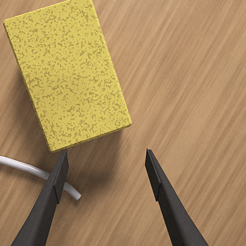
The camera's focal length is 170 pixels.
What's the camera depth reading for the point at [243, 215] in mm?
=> 202 millimetres or so.
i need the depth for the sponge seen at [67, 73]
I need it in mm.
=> The camera is 129 millimetres from the sponge seen at [67, 73].
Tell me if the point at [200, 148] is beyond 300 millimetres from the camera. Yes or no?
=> no
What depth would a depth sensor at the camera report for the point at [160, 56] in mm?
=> I'd say 179 millimetres.
